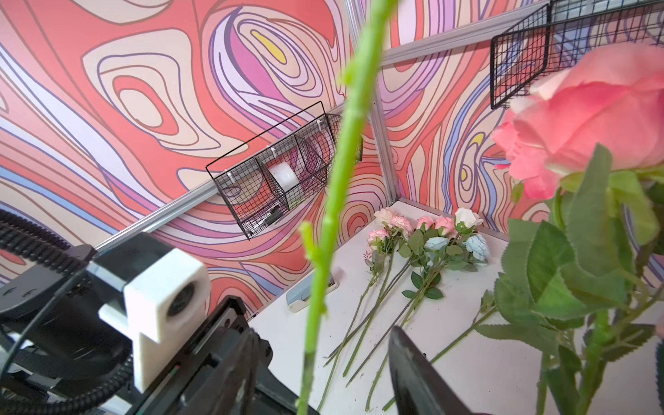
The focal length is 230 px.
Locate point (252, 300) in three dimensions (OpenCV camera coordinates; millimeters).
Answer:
(-220, 281, 754)

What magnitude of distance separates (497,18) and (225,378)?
611 millimetres

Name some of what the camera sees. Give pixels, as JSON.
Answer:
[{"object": "stem", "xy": [334, 202]}]

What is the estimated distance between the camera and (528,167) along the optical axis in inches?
6.30

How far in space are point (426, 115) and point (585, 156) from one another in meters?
0.608

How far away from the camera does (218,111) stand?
0.561 metres

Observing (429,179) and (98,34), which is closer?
(98,34)

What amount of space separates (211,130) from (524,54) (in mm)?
643

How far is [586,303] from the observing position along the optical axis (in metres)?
0.114

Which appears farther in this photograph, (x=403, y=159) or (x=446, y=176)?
(x=403, y=159)

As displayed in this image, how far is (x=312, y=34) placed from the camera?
0.620 meters

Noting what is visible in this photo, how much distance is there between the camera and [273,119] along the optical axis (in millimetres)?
626

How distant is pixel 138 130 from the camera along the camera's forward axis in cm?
49.6

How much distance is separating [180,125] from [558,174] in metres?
0.625

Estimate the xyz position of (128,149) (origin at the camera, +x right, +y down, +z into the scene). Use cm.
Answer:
(-41.1, -11.4, 49.7)

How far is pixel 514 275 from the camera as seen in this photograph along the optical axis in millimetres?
159

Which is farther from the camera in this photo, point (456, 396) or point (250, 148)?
point (250, 148)

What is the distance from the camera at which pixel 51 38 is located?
403 mm
